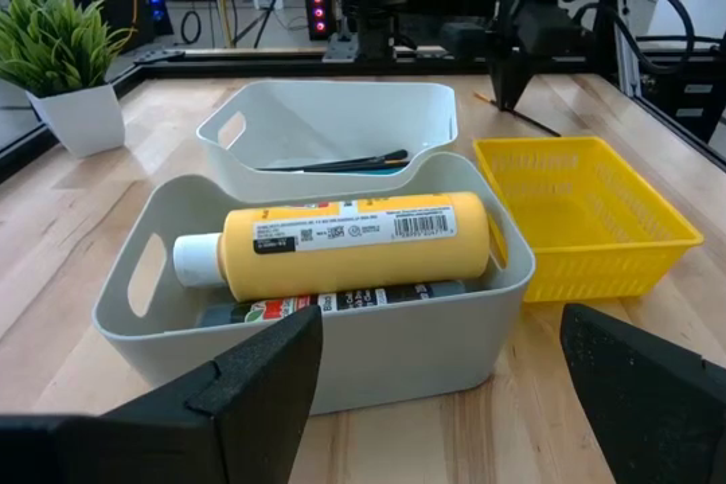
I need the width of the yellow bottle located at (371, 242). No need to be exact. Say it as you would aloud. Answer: Forty-six millimetres
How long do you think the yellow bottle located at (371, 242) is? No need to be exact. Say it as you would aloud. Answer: One hundred sixty-four millimetres
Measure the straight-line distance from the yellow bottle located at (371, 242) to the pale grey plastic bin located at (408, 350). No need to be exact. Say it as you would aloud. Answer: Fifty-six millimetres
